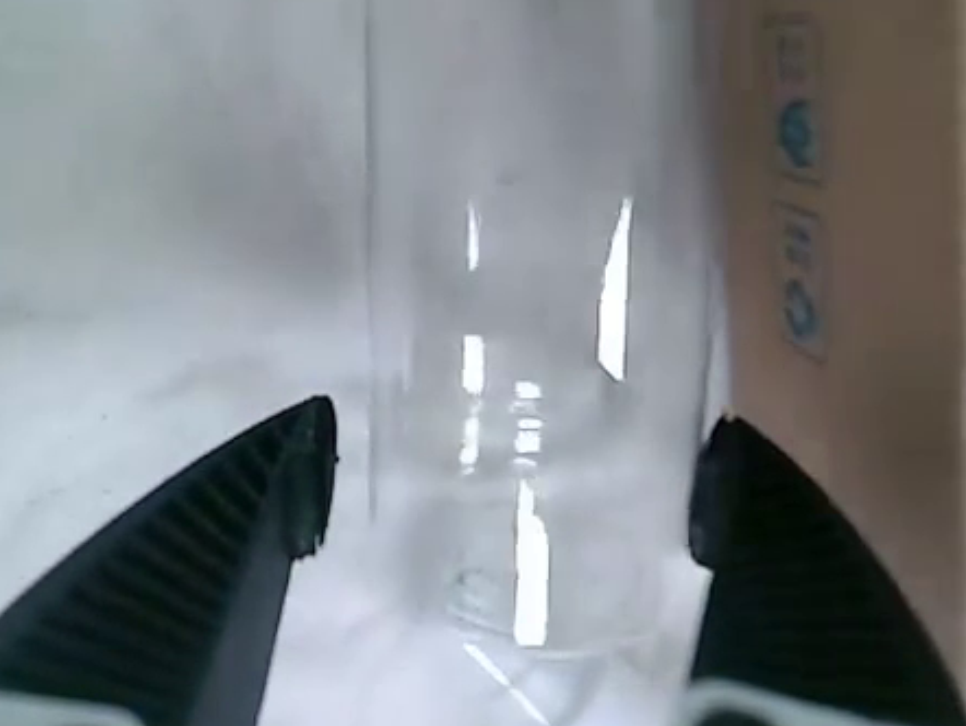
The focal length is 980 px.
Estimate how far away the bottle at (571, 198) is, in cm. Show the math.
Real span ≈ 5.4 cm
Opposite edges: (370, 198), (709, 198)
Apparent span = 709 − 370 = 339 px
Depth = focal length × real span ÷ apparent span = 980 × 5.4 ÷ 339 = 15.6 cm
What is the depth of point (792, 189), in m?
0.14
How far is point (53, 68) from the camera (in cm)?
13.8
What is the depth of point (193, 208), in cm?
14.6
